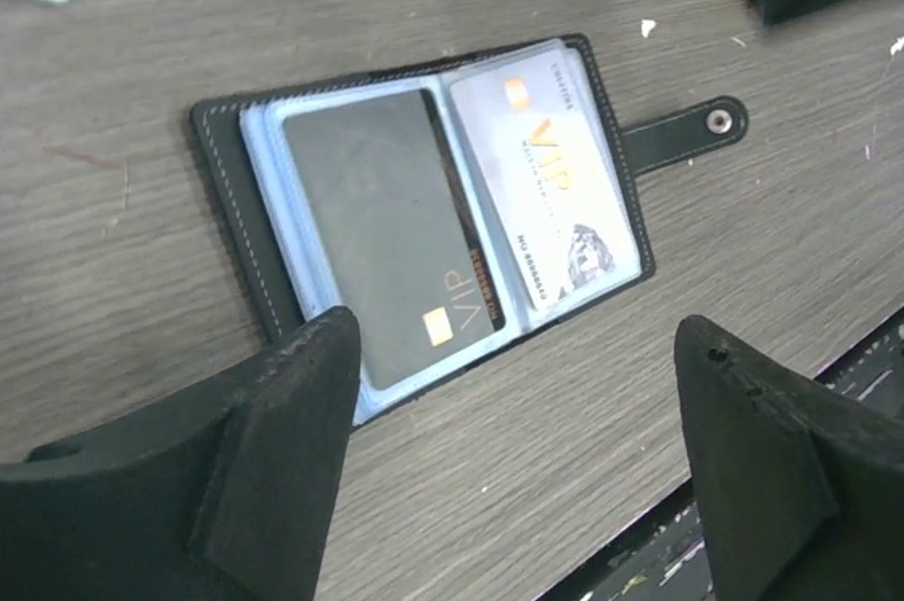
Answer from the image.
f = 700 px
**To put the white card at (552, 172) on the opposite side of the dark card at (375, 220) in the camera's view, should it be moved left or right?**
Left

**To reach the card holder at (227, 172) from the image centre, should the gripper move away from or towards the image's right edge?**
Away from

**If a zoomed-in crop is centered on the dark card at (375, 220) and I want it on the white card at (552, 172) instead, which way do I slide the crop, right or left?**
Right

